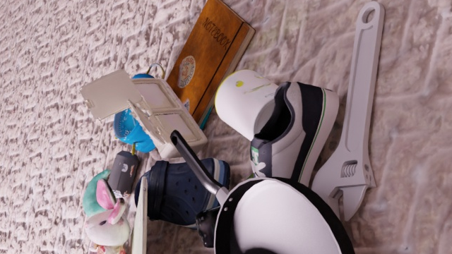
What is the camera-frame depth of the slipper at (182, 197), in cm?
102.3
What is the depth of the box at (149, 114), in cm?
98.1
